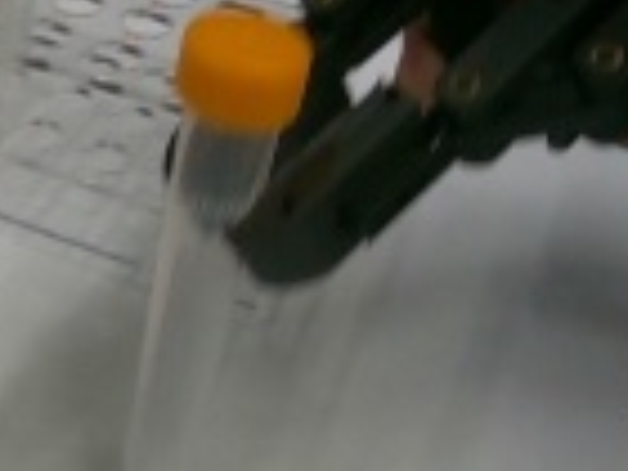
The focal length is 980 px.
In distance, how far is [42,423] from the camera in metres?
0.264

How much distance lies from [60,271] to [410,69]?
14.6cm

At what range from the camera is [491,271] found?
362 mm

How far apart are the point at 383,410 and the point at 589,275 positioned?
113mm

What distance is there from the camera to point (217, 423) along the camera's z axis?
11.07 inches

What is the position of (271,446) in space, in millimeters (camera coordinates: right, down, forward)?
(-13, 60, 279)

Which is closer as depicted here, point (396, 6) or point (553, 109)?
point (553, 109)

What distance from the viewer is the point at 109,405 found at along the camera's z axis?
0.274 meters

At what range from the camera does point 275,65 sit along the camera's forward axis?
14.9 cm

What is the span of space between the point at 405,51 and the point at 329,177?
61 millimetres

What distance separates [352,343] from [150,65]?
0.108 metres

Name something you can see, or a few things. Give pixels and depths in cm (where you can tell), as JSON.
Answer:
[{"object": "clear rack", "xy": [78, 114]}, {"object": "orange-capped tube", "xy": [199, 275], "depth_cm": 17.9}]

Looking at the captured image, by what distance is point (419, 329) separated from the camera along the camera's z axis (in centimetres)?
33.0

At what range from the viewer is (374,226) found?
179 millimetres

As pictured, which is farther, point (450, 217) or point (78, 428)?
point (450, 217)

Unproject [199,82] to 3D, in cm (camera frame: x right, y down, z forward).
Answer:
(-1.8, -2.4, 15.0)

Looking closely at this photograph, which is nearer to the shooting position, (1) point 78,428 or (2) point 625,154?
(1) point 78,428

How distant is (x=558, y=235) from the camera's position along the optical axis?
38.8 centimetres
